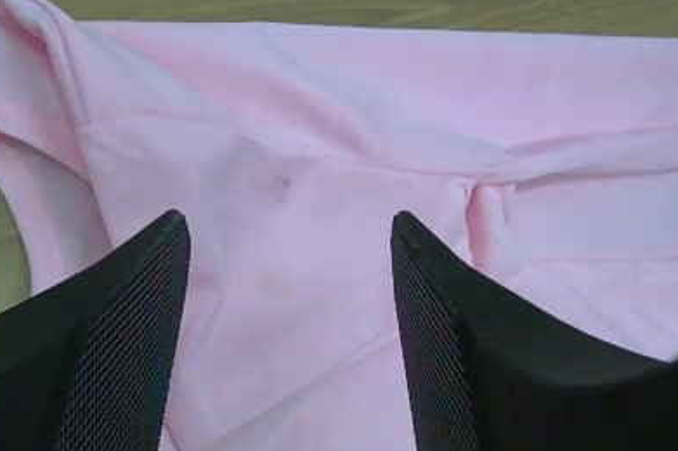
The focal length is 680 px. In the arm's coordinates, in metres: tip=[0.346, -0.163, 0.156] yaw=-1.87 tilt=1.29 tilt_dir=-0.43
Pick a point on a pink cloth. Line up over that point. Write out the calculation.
Pink cloth: at (663, 189)
Going straight down, the gripper lands at: (159, 313)
Offset right in the picture ~ 0.295 m
Offset up in the picture ~ 0.089 m
Picture right, in the arm's axes = (cos(yaw), sin(yaw)) = (cos(-1.87), sin(-1.87)) = (-0.295, -0.956)
Picture up, in the arm's axes = (-sin(yaw), cos(yaw)) = (0.956, -0.295)
Move = offset right * picture right + offset up * picture up = 0.295 * (-0.295, -0.956) + 0.089 * (0.956, -0.295) = (-0.002, -0.308) m
Goal = tip + move = (0.346, -0.163) + (-0.002, -0.308) = (0.344, -0.471) m
Distance to move = sqrt((-0.002)**2 + (-0.308)**2) = 0.308 m
Already lined up (within 0.02 m)? 0.308 >= 0.02, so no
